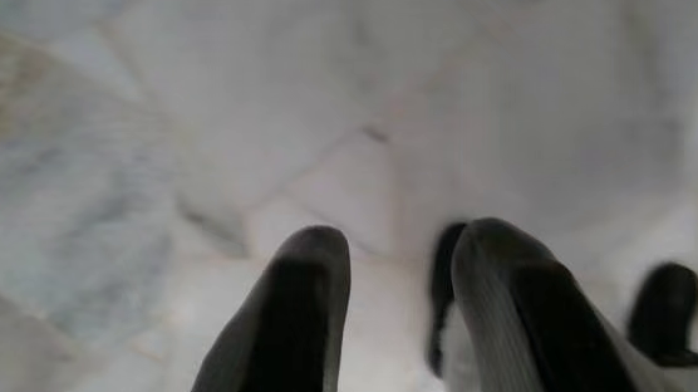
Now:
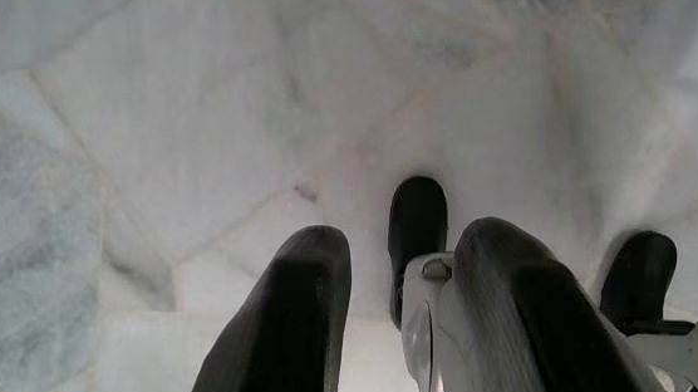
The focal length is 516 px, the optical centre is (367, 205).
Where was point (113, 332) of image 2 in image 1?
[189, 280]
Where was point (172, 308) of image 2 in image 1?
[245, 255]
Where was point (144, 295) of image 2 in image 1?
[219, 243]
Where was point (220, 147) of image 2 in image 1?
[289, 92]
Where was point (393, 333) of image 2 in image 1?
hidden
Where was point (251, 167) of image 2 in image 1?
[320, 111]
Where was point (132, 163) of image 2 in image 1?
[202, 112]
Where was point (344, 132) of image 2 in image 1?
[413, 72]
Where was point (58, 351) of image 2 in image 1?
[137, 300]
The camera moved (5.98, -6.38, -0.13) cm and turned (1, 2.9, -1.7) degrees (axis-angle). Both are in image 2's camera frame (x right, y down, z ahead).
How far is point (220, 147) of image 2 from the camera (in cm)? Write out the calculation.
In image 1: (289, 92)
Lens distortion: small
Corrected for the turn = (289, 92) rotated by (-1, -2.9, 1.7) degrees = (266, 98)
Parallax in y = 98 − 147 = -49 px
Pixels from centre = 98 − 205 = -107 px
Depth = (focal length × move down − pixels from centre × move ahead) / parallax = (516 × (-6.38) − (-107) × (-0.13)) / (-49) = (-3292.08 − 13.91) / (-49) = -3305.99 / (-49) = 67.5 cm
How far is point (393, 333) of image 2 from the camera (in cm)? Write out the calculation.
In image 1: hidden, so can't triangulate
Estimated depth ≈ 67.4 cm
